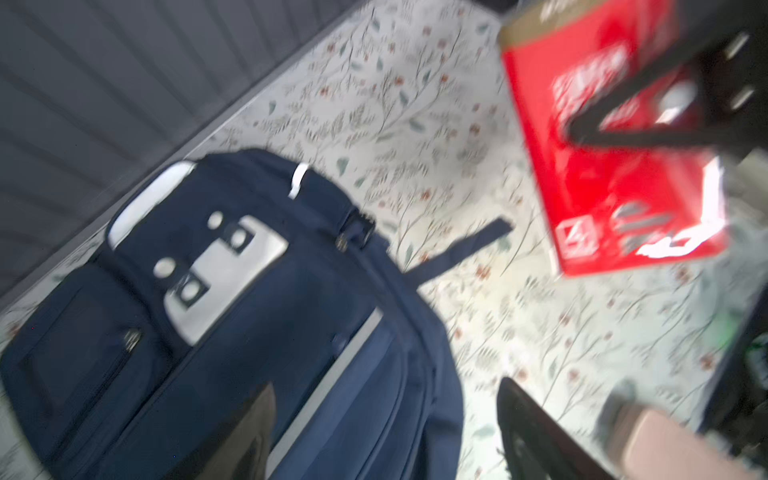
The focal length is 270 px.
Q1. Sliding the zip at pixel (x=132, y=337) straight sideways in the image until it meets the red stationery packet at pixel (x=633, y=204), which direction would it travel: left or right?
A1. right

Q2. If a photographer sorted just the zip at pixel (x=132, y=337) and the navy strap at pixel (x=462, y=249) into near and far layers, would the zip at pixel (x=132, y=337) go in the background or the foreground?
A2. the foreground

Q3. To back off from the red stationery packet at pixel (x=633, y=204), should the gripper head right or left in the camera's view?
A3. left

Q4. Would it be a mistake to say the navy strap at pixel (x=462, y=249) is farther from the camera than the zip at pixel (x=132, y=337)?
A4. no

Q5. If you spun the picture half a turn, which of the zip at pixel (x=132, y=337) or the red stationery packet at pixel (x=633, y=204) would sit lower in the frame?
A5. the red stationery packet

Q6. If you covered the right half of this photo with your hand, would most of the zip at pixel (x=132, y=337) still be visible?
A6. yes

